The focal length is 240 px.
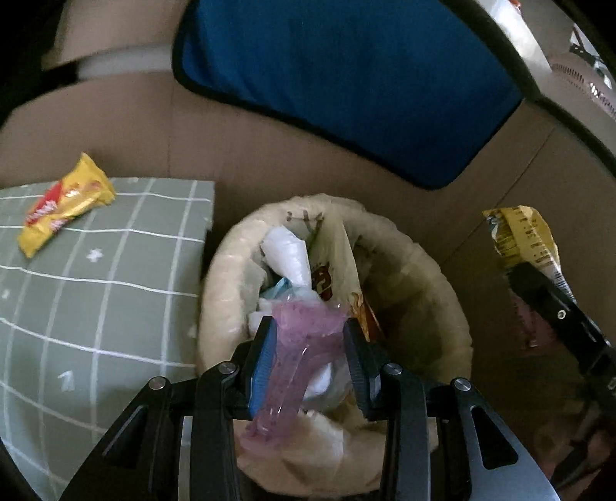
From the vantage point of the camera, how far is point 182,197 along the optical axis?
19.2 cm

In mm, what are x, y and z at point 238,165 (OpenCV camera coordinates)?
(-70, -94, 214)

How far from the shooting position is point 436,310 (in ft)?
0.677

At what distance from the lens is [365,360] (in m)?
0.082

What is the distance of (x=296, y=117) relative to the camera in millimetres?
182

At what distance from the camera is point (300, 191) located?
25.5 centimetres

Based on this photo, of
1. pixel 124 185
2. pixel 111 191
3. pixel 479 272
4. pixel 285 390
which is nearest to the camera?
pixel 285 390

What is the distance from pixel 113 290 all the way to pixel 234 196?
6.32 inches

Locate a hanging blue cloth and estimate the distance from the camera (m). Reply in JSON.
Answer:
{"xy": [347, 85], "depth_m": 0.160}

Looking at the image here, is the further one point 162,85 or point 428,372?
point 428,372

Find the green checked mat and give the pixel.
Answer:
(96, 301)

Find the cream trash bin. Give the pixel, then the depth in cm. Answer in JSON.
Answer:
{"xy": [223, 270], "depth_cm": 13.1}

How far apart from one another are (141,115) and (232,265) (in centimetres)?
16.9

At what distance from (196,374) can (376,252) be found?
7.65 inches

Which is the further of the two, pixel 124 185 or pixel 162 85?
pixel 124 185

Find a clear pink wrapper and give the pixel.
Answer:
[297, 347]

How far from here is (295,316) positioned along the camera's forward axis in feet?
0.415

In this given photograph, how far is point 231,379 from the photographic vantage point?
0.072 metres

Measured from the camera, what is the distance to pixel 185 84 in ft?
0.425

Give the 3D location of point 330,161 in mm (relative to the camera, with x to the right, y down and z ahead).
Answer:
(22, -103, 232)

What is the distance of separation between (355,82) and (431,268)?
192mm
